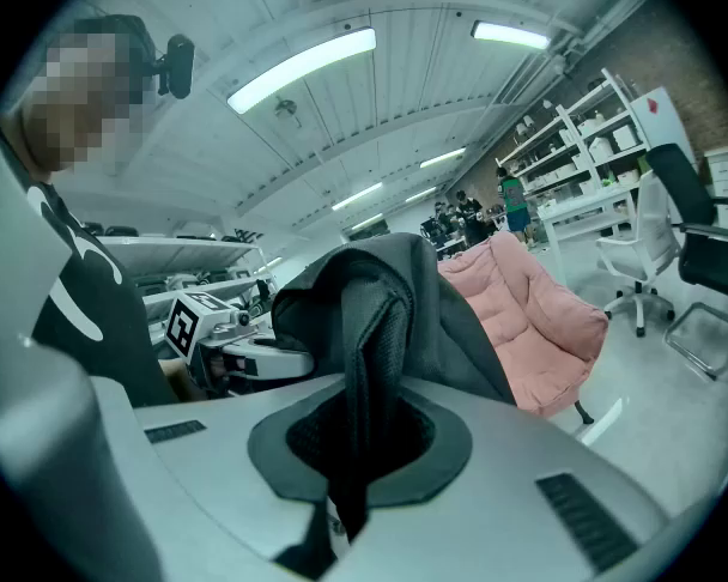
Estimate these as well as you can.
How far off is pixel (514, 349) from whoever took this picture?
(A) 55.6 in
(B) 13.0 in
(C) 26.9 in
C
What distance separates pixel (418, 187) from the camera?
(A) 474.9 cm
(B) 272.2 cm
A
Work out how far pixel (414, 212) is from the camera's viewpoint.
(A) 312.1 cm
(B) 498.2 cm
B
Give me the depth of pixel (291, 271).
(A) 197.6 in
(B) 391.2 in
A
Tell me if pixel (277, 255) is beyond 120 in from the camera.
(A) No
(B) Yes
B
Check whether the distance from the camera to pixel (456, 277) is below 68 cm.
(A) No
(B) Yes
A
